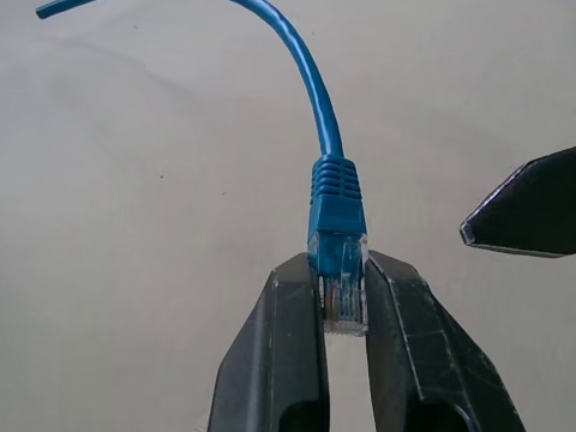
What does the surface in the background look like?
Plain, pale and greyish

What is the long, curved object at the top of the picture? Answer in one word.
Cable

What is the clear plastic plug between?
Two dark gripper fingers

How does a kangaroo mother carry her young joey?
In her pouch

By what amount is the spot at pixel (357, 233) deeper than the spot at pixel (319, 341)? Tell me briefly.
Just about 3.0 cm.

